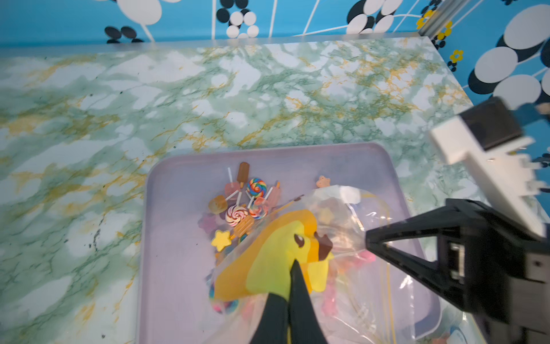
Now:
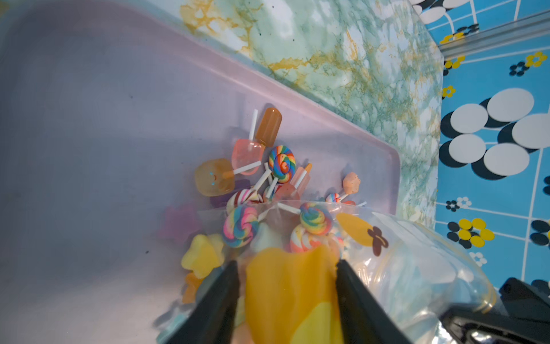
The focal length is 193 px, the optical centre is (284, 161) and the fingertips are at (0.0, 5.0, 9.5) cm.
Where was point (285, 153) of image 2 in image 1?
[256, 181]
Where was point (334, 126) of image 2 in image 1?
[294, 153]
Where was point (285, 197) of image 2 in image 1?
[259, 205]
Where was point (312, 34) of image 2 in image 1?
[260, 114]
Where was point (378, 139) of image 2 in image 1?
[349, 143]
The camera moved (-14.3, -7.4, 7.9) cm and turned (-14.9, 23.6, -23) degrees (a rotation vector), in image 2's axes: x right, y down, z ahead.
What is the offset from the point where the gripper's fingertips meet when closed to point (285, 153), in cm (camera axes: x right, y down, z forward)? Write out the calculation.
Same point in image 1: (256, 181)
Lens distortion: small
With the camera's turn undone = (256, 181) rotated by (14.9, -23.6, 23) degrees = (169, 97)
Parallax in x = 169 - 285 = -116 px
Pixels from centre = 169 - 284 = -115 px
Depth = (focal length * move right - pixels from centre * move ahead) / parallax = (193 * (-14.3) - (-115) * 7.9) / (-116) = (-2759.9 - (-908.5)) / (-116) = -1851.4 / (-116) = 16.0 cm
Right of the camera = (x - centre x) * depth / focal length = (285 - 284) * 16.0 / 193 = 0.1 cm
Down from the camera = (y - centre y) * depth / focal length = (153 - 161) * 16.0 / 193 = -0.7 cm
From the fingertips = (right, down, depth) - fingertips = (0.1, -0.7, 16.0) - (0.0, 5.0, 9.5) = (0.1, -5.7, 6.5) cm
Between the fingers? no
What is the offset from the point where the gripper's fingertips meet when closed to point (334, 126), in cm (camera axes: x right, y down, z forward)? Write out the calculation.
Same point in image 1: (294, 153)
Lens distortion: small
With the camera's turn undone = (294, 153) rotated by (14.9, -23.6, 23) degrees = (225, 87)
Parallax in x = 225 - 334 = -109 px
Pixels from centre = 225 - 284 = -59 px
Depth = (focal length * move right - pixels from centre * move ahead) / parallax = (193 * (-14.3) - (-59) * 7.9) / (-109) = (-2759.9 - (-466.1)) / (-109) = -2293.8 / (-109) = 21.0 cm
Right of the camera: about 5.4 cm
Down from the camera: about -3.6 cm
From the fingertips = (right, down, depth) - fingertips = (5.4, -3.6, 21.0) - (0.0, 5.0, 9.5) = (5.4, -8.6, 11.5) cm
Between the fingers? no
